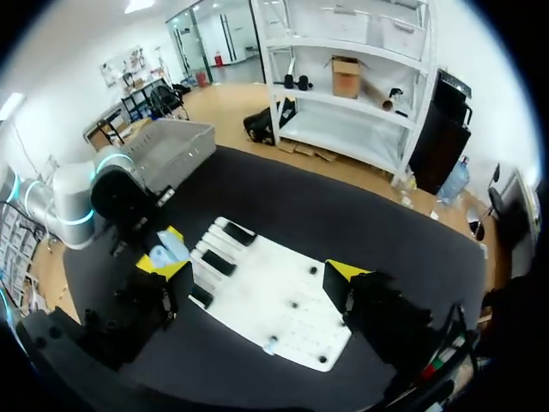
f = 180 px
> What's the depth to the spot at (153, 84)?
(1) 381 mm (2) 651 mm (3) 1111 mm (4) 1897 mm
(4) 1897 mm
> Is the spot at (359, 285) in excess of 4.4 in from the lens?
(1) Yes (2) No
(2) No
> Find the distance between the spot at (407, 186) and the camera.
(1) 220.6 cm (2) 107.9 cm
(2) 107.9 cm
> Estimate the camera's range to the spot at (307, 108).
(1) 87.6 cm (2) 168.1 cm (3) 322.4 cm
(2) 168.1 cm
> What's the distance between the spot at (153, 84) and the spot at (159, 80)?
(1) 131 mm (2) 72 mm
(1) 131 mm
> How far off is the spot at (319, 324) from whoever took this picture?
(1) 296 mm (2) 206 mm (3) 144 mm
(2) 206 mm
